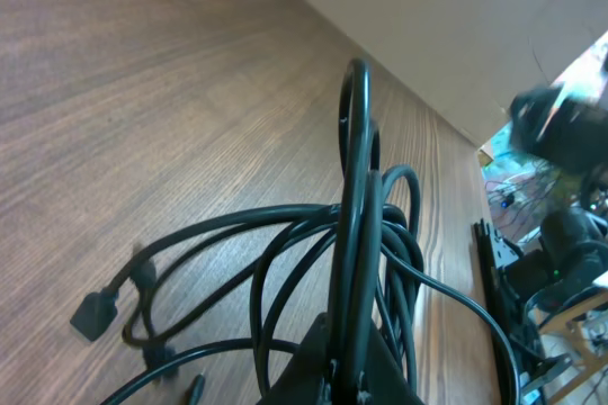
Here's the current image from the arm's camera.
Camera-to-black plug near 95,314 range? No need to be exact. -> 21 cm
How wide should I open the fingers to get around the black plug near 95,314? No need to be exact. -> 2 cm
